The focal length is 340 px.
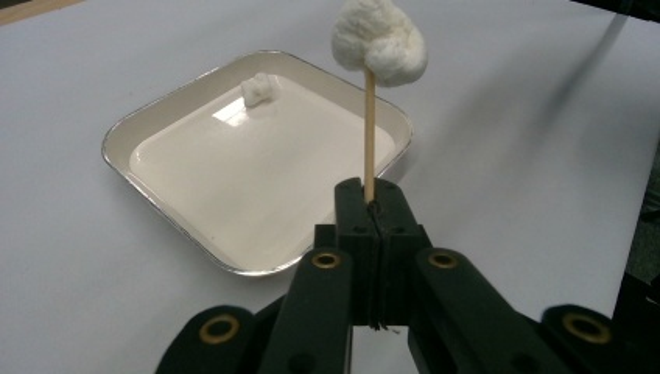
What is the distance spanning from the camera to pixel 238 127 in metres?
0.23

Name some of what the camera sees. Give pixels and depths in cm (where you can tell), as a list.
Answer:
- thin wooden skewer (369,133)
- tray (193,229)
- white marshmallow (380,41): 8.9 cm

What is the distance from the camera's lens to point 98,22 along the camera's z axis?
0.32 meters

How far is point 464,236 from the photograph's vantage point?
18.9 cm

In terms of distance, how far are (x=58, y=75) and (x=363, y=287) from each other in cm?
31.4

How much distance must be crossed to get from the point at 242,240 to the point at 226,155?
6.5 centimetres

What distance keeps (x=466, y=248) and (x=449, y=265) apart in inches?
4.95

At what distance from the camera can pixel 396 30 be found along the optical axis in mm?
89

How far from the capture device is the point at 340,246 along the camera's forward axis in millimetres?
80

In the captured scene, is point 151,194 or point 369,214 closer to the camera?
point 369,214

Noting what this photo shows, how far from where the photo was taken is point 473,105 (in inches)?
10.35

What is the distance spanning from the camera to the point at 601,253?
0.18 metres

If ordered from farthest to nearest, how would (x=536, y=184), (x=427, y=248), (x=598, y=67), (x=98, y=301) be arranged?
(x=598, y=67)
(x=536, y=184)
(x=98, y=301)
(x=427, y=248)

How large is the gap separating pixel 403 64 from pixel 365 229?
45 mm

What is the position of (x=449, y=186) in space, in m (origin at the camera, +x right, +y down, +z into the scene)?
(0.074, -0.001, 0.211)

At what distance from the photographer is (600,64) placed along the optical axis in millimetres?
305

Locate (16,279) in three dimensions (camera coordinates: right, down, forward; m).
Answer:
(-0.153, 0.045, 0.164)

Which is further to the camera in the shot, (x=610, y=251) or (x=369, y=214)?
(x=610, y=251)
